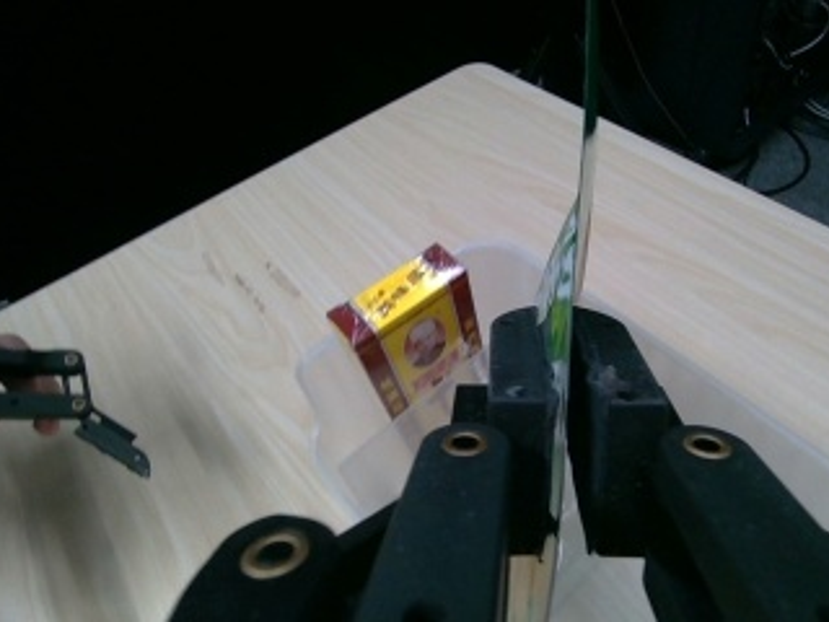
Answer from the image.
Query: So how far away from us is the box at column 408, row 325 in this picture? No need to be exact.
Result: 24 centimetres
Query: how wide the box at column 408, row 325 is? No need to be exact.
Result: 6 centimetres
